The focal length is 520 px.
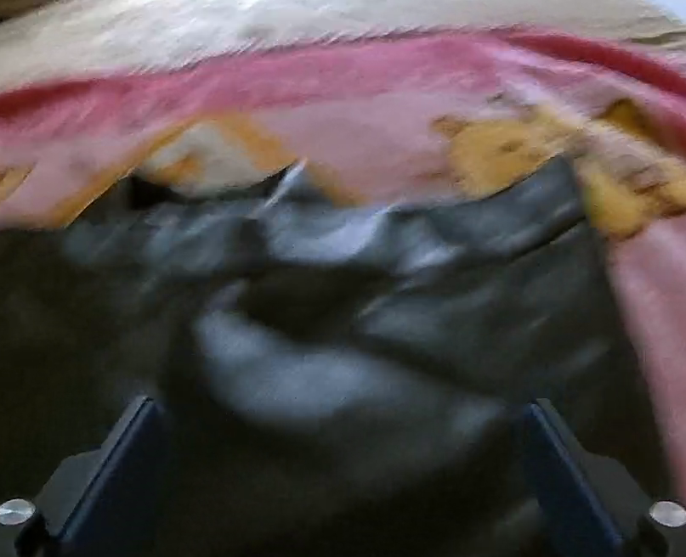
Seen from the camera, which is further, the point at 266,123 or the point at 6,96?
the point at 6,96

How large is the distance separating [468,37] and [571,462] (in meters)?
0.563

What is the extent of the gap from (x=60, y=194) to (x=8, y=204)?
6.1cm

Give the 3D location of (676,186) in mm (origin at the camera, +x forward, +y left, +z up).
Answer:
(304, -230, 63)

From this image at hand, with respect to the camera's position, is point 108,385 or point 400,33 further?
point 400,33

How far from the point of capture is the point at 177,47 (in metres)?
0.719

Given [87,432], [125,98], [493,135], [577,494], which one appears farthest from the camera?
[125,98]

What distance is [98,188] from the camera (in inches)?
15.65

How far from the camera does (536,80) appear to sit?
0.456 meters

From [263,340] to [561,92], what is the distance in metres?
0.376

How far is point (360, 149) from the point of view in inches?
15.16

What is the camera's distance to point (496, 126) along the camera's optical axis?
0.392 meters

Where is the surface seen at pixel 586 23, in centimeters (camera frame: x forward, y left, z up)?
(64.2, -36.0, 37.4)

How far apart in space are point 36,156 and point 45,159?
0.80 inches

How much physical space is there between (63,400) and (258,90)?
38.6cm

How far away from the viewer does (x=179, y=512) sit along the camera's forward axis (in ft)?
0.519

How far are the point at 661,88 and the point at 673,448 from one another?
38.4cm

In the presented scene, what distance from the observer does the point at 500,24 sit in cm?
64.0

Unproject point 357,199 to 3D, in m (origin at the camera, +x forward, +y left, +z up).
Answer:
(0.334, -0.009, 0.051)

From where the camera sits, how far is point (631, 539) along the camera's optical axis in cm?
6.4

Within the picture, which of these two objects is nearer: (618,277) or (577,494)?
(577,494)

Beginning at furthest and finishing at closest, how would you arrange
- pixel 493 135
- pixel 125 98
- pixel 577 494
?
pixel 125 98, pixel 493 135, pixel 577 494

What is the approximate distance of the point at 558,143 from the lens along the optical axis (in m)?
0.363
